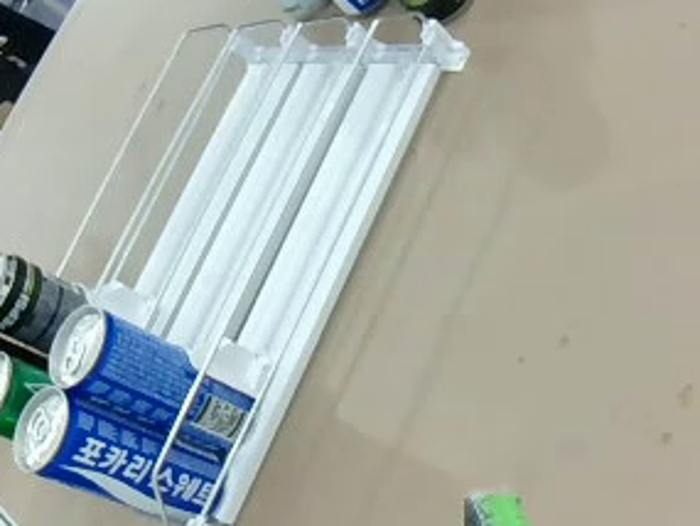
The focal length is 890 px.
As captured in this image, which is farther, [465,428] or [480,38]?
[480,38]

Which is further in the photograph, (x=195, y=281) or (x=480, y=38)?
(x=195, y=281)

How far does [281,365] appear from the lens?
581 mm

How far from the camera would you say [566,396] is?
45.5 cm

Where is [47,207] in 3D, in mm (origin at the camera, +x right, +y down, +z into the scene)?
(-321, -61, 916)

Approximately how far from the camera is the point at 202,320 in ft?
2.153

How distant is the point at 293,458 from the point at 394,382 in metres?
0.083

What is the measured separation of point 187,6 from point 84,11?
0.881ft

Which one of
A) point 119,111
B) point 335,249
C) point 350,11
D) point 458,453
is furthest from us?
point 119,111

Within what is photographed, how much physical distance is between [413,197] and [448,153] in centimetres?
3.7

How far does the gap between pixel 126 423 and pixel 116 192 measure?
37.7 centimetres

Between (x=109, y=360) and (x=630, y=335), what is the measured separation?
0.282 metres

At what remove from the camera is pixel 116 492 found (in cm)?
50.2

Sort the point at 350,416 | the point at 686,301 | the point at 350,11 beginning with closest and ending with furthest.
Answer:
the point at 686,301 < the point at 350,416 < the point at 350,11

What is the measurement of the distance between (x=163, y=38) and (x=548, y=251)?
57.6cm

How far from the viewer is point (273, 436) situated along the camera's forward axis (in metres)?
0.569

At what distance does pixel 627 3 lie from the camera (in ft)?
1.785

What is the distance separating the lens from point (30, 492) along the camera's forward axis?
0.711 metres

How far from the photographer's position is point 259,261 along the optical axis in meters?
0.643

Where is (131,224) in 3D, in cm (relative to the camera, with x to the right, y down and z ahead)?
(-19.5, -3.5, 78.5)

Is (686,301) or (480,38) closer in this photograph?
(686,301)

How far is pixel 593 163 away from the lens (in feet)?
1.673

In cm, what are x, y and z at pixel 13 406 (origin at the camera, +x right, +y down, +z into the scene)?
(-21.1, 9.0, 53.1)
